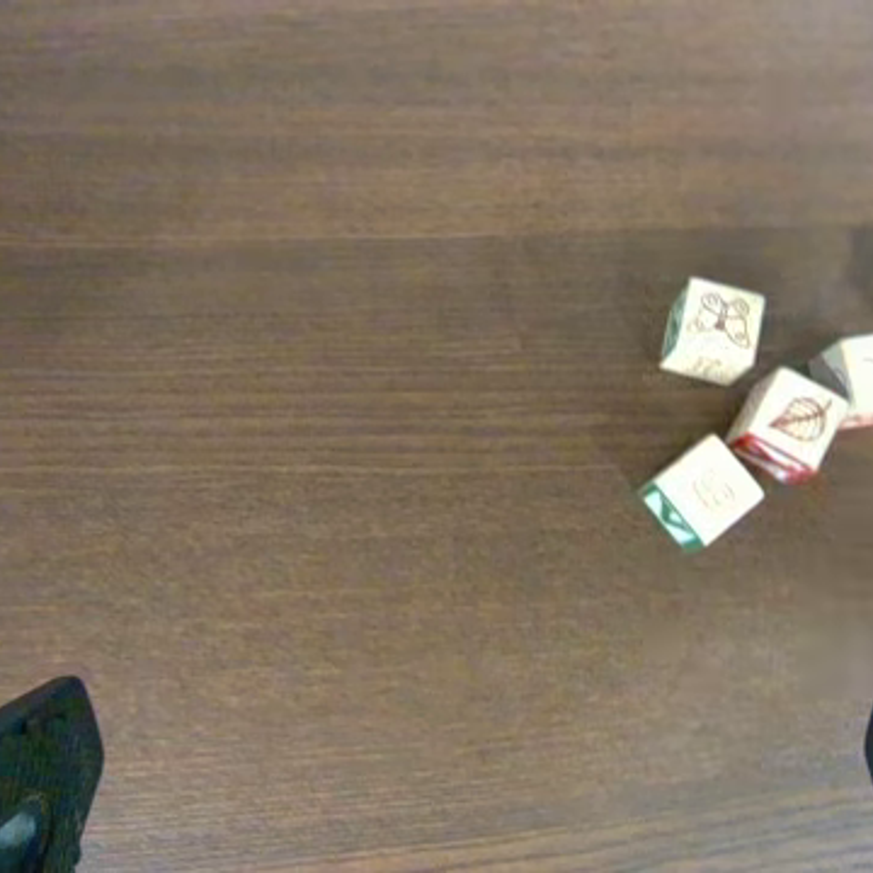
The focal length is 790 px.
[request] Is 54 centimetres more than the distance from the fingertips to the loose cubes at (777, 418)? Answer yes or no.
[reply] yes
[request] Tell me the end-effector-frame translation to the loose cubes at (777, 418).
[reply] 10.9 centimetres to the right, 5.1 centimetres down, 19.9 centimetres forward
